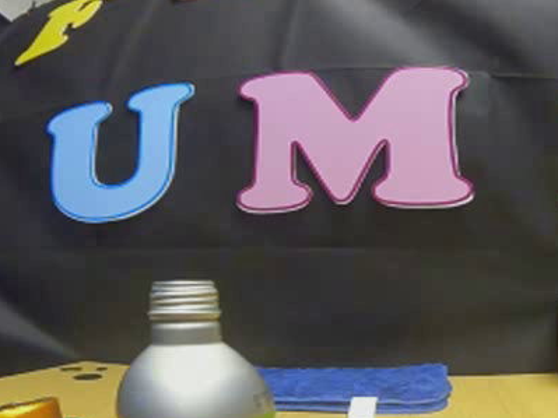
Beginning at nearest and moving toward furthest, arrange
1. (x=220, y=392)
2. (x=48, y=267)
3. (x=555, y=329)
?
(x=220, y=392) → (x=555, y=329) → (x=48, y=267)

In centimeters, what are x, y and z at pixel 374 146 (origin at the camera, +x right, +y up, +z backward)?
(14.1, 11.3, -67.2)

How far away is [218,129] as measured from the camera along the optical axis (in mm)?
750

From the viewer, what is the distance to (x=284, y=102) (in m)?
0.72

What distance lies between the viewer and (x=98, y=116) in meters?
0.76

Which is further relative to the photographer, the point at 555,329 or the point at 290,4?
the point at 290,4

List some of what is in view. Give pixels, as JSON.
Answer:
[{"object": "water bottle", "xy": [195, 415]}]

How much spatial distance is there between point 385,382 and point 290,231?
30.1 cm

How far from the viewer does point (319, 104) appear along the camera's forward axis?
27.73 inches

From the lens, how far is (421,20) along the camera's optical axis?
0.68 meters

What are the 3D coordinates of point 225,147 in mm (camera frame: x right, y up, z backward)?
(-92, 118, -744)

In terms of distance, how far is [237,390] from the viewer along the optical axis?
0.479ft

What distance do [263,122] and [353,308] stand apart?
1.219 feet

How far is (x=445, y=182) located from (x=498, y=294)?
21.2 cm

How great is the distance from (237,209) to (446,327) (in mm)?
399

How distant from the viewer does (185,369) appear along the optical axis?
0.476 ft

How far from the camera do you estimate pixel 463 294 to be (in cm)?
61.7

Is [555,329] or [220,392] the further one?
[555,329]
